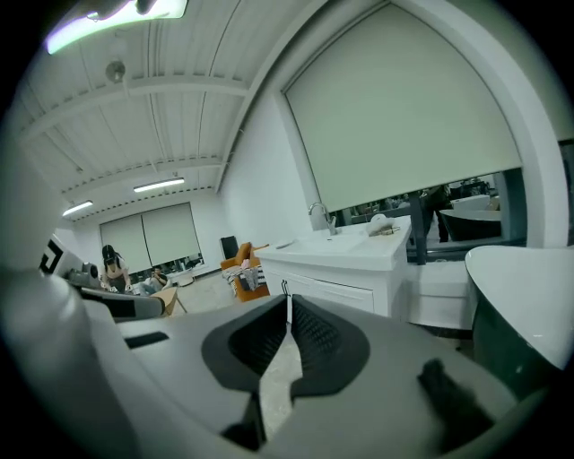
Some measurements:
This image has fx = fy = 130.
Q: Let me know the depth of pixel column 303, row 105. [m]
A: 1.15 m
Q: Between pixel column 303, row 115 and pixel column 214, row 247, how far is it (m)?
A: 4.49 m
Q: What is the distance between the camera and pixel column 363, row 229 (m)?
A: 0.80 m
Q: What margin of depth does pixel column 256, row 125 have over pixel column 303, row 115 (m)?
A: 0.46 m
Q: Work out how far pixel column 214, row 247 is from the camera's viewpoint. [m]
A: 4.25 m
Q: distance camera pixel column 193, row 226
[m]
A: 4.04 m
